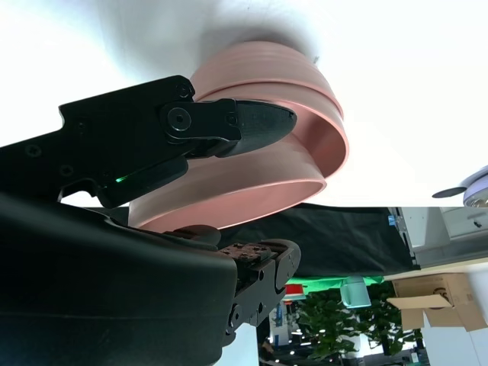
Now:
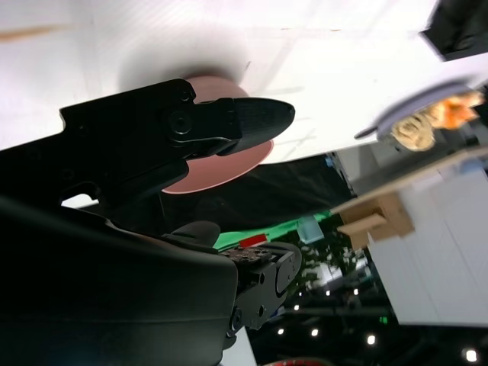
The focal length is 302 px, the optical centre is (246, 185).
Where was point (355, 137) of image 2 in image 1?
[434, 196]
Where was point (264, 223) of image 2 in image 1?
[304, 272]
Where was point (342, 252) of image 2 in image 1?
[388, 327]
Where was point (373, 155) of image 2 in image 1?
[444, 223]
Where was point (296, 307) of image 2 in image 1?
out of view
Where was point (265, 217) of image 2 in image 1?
[306, 267]
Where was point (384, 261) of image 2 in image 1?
[440, 352]
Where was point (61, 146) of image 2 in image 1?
on the gripper
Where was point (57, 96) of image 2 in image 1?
[73, 59]
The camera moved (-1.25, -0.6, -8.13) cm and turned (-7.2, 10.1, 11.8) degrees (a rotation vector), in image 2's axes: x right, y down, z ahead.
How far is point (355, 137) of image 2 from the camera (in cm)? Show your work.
Match in image 1: (434, 196)
Lens distortion: small
With the camera's turn undone = (434, 196) rotated by (7.2, -10.1, -11.8) degrees = (363, 128)
Parallax in y = 128 - 137 = -9 px, too small to triangulate
Depth by eye: about 71.6 cm
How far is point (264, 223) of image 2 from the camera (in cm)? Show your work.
Match in image 1: (304, 272)
Lens distortion: small
With the camera's turn undone = (304, 272) rotated by (7.2, -10.1, -11.8) degrees = (262, 223)
Parallax in x = 262 - 264 = -2 px, too small to triangulate
Depth by eye: about 99.0 cm
